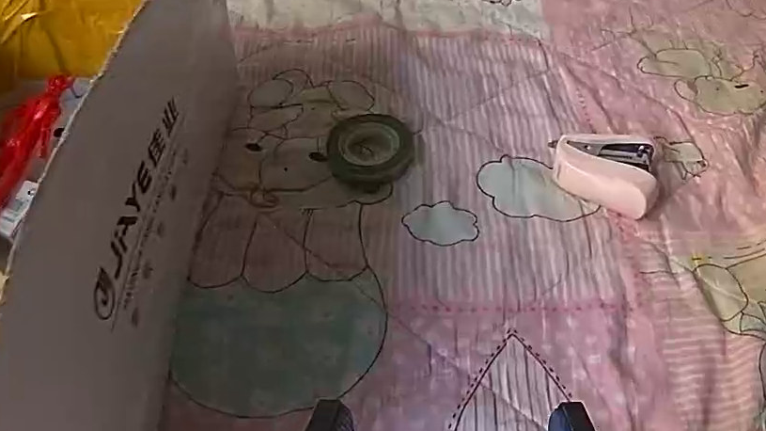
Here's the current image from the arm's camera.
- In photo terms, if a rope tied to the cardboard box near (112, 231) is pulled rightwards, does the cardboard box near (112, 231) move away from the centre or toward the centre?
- Toward the centre.
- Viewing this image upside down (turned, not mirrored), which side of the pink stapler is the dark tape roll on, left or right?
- Right.
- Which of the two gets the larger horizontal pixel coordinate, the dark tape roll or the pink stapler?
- The pink stapler.
